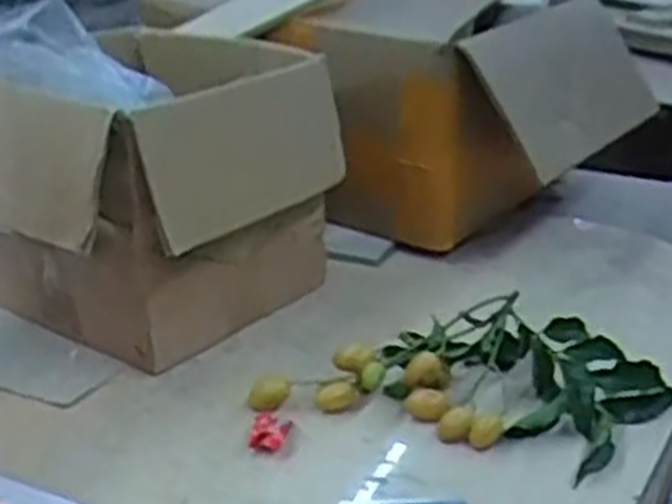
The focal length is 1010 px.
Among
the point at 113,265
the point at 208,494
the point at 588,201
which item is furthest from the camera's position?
the point at 588,201

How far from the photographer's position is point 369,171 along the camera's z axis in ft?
2.968

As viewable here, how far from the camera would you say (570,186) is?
109.4 centimetres

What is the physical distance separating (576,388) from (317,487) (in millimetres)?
186

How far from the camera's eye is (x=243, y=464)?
662 mm

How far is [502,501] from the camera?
2.018ft

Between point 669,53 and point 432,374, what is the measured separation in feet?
4.512

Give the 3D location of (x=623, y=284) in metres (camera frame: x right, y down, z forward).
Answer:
(0.254, 0.028, 0.877)

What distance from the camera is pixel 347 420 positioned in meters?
0.705

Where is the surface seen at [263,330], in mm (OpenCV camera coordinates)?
(-60, 65, 845)

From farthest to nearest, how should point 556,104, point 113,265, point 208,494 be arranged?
point 556,104 > point 113,265 > point 208,494

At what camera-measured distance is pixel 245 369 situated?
78.3 centimetres

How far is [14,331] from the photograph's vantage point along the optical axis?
0.847 meters

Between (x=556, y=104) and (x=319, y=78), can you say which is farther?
(x=556, y=104)

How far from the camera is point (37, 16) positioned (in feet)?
2.570

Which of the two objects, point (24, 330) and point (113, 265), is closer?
point (113, 265)

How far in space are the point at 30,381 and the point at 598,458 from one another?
1.383ft

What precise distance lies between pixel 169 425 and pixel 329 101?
0.287m

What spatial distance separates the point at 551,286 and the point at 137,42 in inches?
17.11

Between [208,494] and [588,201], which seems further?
[588,201]

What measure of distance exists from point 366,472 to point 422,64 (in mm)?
350

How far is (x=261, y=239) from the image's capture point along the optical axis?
82.8cm

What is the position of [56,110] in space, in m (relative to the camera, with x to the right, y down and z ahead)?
(-0.188, -0.095, 0.701)
